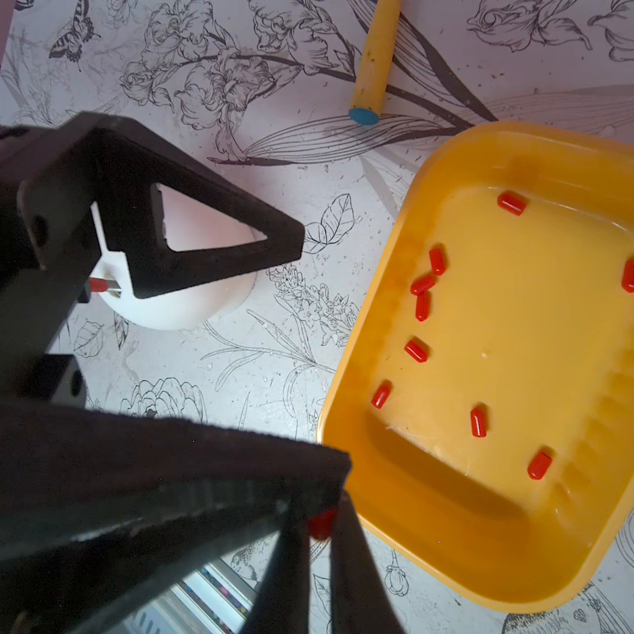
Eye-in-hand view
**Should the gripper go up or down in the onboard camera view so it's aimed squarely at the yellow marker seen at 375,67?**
up

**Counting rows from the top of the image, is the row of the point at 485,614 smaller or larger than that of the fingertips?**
larger

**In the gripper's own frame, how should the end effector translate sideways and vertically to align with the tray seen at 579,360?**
right by 6.9 inches, down by 1.9 inches

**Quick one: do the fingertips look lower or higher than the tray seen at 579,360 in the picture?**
lower

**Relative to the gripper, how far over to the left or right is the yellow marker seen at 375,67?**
right by 1.6 inches

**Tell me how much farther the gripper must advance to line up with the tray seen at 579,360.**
5.5 inches

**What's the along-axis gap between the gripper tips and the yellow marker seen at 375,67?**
10.1 inches

